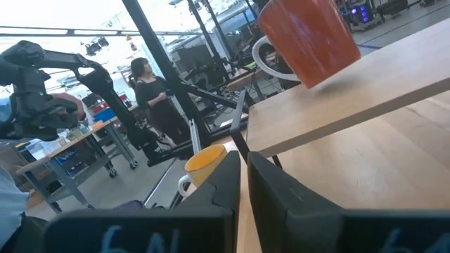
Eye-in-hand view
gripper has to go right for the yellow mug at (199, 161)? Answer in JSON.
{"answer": false}
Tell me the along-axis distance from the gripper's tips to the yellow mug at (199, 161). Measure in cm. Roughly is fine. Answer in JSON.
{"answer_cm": 31}
